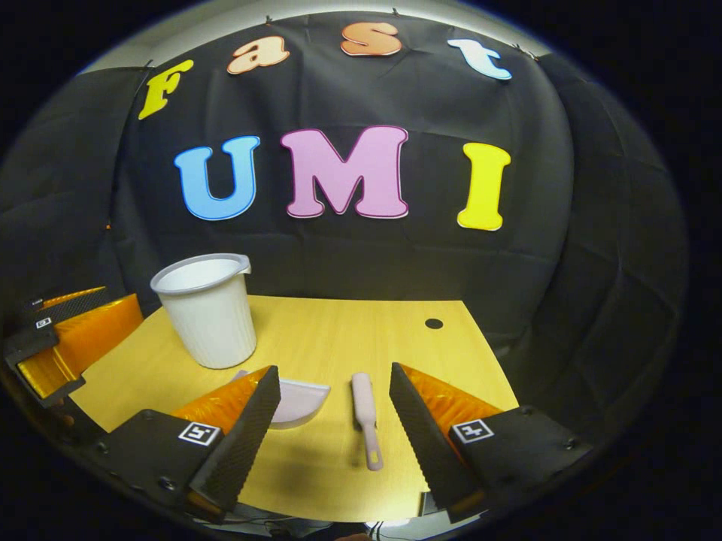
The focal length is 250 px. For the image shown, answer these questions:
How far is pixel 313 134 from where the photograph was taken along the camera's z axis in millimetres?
351

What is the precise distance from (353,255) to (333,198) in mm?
136

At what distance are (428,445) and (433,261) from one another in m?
0.45

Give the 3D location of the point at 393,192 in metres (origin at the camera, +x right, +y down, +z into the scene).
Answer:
(0.063, -0.160, 0.415)

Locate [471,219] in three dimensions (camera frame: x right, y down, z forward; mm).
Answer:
(224, -114, 436)

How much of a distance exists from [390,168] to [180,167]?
0.45m

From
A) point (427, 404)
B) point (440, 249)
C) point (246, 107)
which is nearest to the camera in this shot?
point (427, 404)

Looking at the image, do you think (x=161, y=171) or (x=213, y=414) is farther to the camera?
(x=161, y=171)

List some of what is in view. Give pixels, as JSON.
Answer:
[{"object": "dustpan", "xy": [298, 402]}, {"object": "desktop", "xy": [328, 330]}, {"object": "small pink broom", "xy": [365, 418]}, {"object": "white ribbed garbage bin", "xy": [206, 309]}]

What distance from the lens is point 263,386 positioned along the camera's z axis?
3.84 inches

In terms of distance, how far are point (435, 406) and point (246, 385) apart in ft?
0.29

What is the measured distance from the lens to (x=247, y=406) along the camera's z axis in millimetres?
78

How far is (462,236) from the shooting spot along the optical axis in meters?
0.46

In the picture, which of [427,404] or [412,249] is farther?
[412,249]

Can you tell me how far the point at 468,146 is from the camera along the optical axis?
355mm

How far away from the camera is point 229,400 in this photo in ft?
0.26

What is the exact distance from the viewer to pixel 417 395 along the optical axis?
0.10 m

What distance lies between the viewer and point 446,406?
84mm
